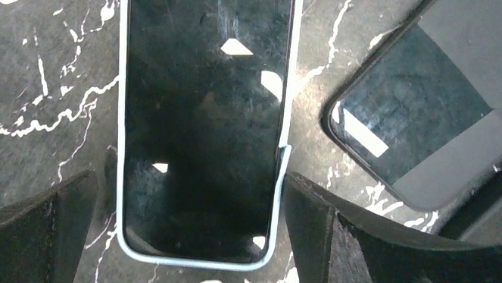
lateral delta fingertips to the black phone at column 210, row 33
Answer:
About 1 centimeter right.
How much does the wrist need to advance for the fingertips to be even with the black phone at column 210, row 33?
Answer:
Close to 4 centimeters.
